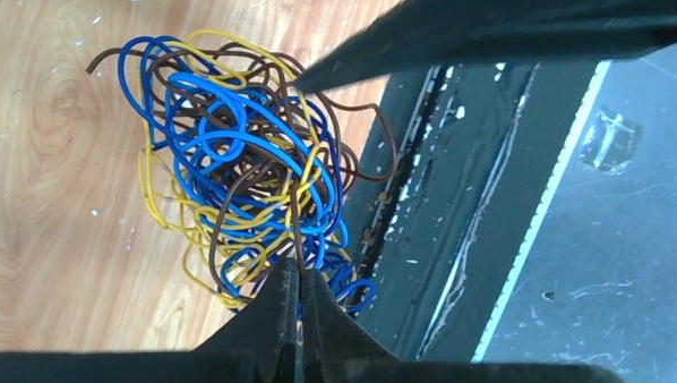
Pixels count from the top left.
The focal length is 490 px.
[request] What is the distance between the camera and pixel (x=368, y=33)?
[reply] ~9.3 cm
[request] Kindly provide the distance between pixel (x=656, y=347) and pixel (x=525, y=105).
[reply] ~32.2 cm
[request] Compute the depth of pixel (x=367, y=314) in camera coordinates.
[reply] ~34.3 cm
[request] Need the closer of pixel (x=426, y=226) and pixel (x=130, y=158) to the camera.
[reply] pixel (x=130, y=158)
